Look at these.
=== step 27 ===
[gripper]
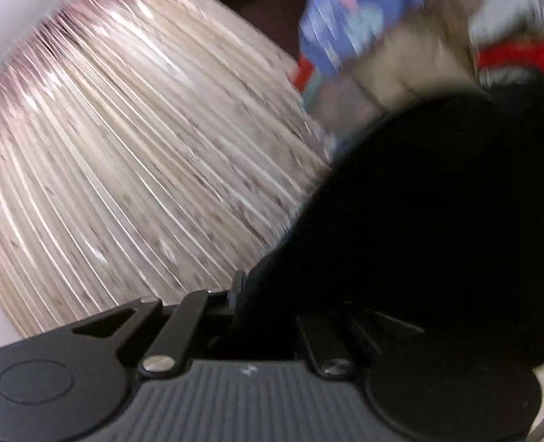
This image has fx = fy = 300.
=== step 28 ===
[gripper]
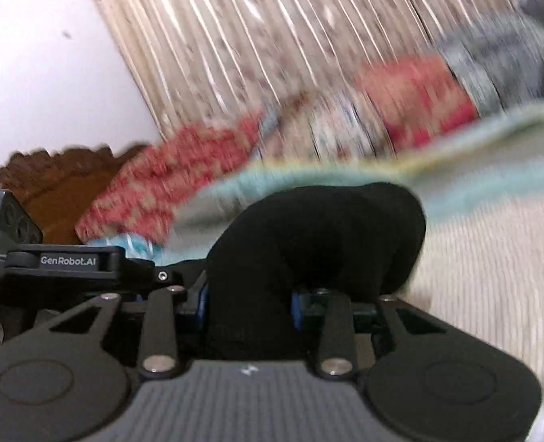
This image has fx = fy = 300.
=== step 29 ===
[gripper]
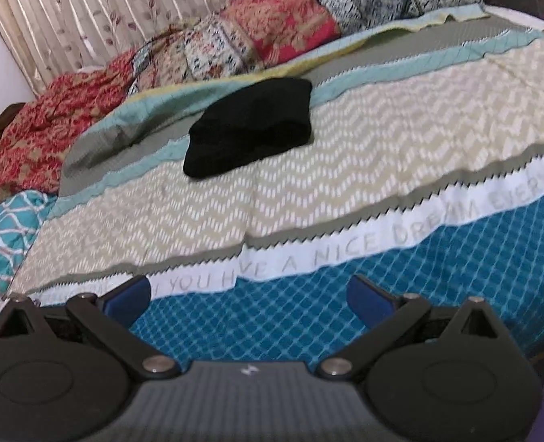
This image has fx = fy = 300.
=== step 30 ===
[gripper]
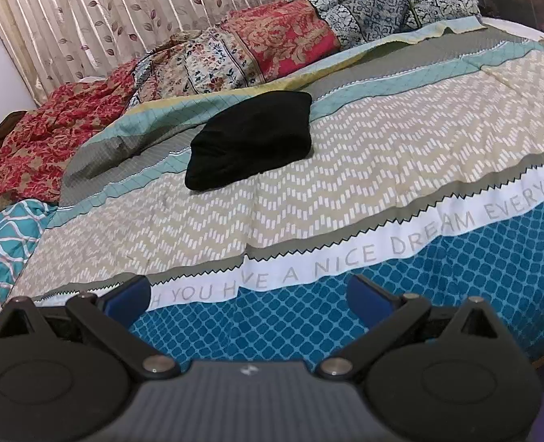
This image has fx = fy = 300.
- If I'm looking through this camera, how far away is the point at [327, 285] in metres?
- 0.26 m
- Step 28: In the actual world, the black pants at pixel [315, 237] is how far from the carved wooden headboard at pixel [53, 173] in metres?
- 1.23 m
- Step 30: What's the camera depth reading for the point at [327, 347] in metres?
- 0.22 m
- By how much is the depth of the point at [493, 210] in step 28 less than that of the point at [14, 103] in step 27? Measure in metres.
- 0.93 m
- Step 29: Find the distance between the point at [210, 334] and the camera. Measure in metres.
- 0.27 m
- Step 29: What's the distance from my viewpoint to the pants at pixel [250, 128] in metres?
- 0.44 m
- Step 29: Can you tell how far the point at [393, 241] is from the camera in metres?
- 0.25 m
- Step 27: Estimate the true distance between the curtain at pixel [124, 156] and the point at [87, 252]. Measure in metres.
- 0.54 m
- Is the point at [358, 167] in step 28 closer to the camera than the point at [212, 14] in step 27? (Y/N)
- Y
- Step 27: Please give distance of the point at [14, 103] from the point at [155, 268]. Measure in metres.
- 1.41 m
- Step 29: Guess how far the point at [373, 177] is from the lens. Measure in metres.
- 0.32 m
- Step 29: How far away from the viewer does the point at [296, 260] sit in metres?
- 0.29 m
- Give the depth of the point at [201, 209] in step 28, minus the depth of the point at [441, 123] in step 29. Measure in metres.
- 0.63 m
